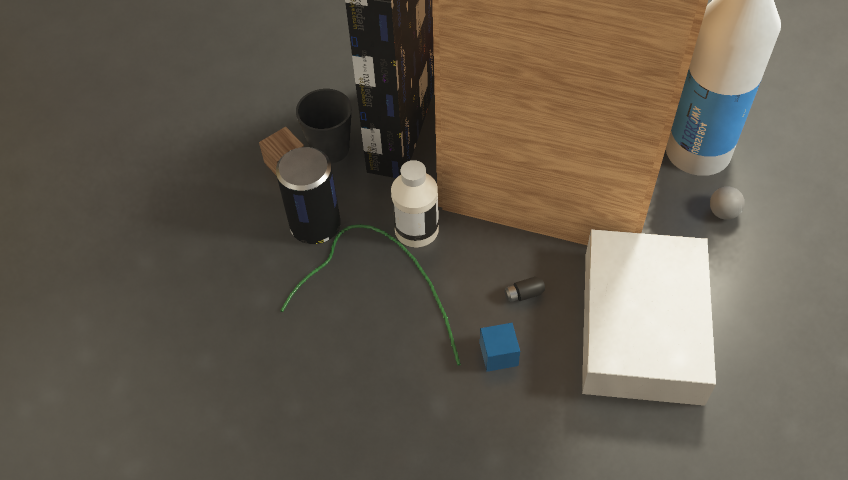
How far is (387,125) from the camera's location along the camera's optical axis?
1178 millimetres

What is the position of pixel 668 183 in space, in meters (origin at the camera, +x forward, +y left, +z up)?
(1.247, -0.323, 0.075)

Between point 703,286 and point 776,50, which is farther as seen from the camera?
point 776,50

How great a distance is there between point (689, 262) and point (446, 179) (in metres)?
0.309

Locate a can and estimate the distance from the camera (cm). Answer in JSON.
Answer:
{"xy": [309, 195], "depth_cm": 111.9}

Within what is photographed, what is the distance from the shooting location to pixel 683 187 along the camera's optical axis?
124.3 cm

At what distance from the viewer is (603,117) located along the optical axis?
1.001 m

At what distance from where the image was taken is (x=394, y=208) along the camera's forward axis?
115.7 cm

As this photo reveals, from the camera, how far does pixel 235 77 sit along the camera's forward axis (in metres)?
1.377

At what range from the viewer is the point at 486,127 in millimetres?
1073

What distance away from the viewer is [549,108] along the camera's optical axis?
3.332 ft

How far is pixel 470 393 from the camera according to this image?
3.563ft

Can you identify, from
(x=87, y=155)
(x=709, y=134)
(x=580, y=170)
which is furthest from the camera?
(x=87, y=155)

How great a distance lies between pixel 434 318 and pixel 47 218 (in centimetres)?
53.2

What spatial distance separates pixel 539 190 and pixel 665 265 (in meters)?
0.172

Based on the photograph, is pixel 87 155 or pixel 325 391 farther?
pixel 87 155

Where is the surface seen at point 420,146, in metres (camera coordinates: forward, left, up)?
(1.294, 0.005, 0.128)

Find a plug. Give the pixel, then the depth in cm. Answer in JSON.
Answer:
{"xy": [525, 289], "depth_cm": 113.6}

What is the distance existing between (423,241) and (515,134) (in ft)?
0.666
